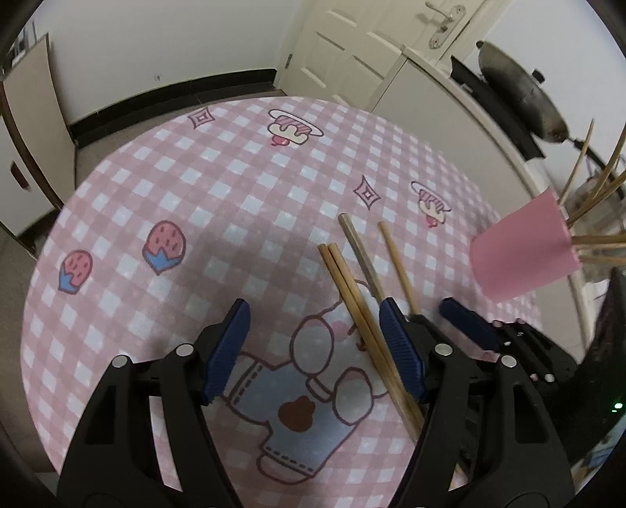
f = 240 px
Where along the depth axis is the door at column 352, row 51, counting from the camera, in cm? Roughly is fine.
91 centimetres
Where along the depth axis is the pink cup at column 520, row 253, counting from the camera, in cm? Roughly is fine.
16 centimetres
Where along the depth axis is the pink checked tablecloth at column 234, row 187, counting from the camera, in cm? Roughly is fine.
15 centimetres
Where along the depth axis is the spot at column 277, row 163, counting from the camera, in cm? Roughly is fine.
17 centimetres
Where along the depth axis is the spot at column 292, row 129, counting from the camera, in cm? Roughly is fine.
20 centimetres
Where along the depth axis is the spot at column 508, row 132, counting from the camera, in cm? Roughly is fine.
33 centimetres
